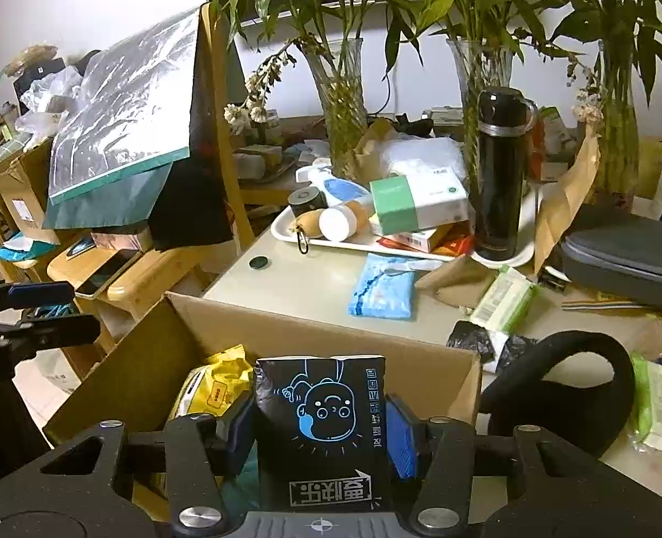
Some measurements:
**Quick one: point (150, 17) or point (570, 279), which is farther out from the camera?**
Point (150, 17)

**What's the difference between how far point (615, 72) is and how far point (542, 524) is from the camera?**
~407 mm

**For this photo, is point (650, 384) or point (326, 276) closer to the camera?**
Point (650, 384)

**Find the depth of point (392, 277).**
~544 mm

